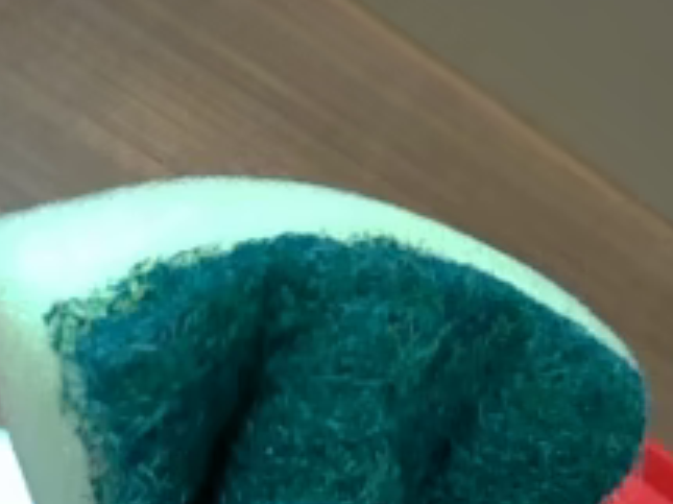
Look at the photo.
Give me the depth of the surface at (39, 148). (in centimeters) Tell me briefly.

The depth of the surface at (39, 148) is 49.0 cm.

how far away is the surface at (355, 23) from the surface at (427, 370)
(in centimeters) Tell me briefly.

The straight-line distance between the surface at (427, 370) and the surface at (355, 23) is 56.1 cm.

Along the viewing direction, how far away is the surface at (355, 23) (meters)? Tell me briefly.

The distance between the lens and the surface at (355, 23) is 0.621 m.

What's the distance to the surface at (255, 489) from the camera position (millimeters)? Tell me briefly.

The camera is separated from the surface at (255, 489) by 77 mm.

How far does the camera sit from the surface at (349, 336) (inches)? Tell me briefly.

The surface at (349, 336) sits 3.0 in from the camera.

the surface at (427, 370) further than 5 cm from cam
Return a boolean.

true

